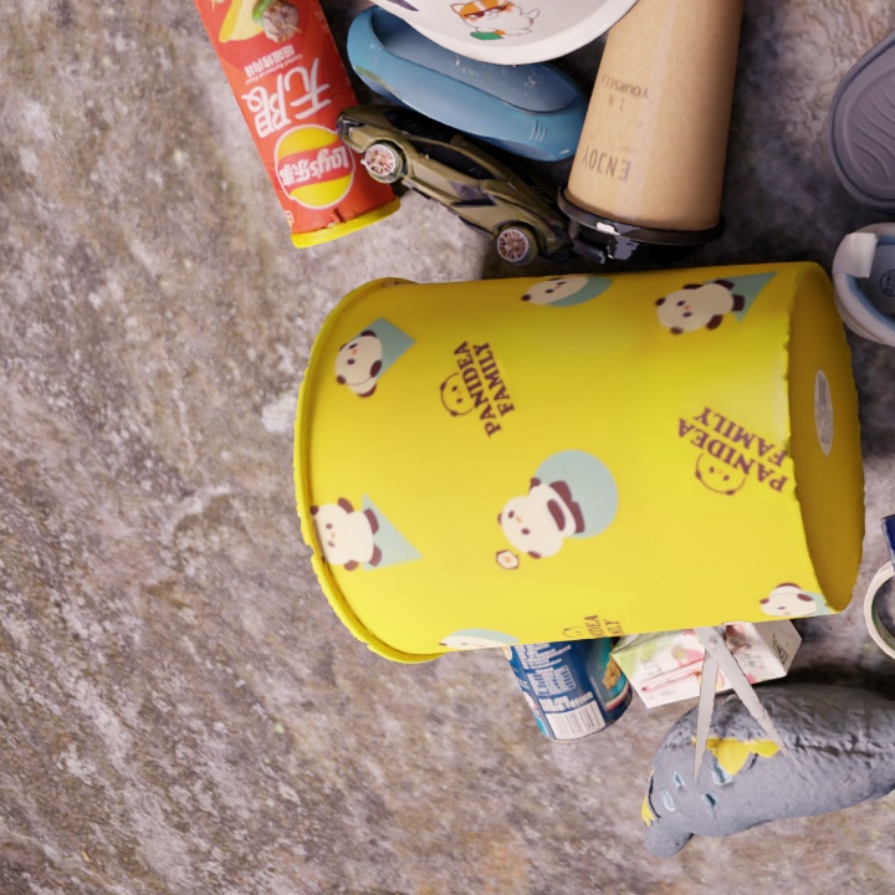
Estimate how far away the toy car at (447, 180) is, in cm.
65.4
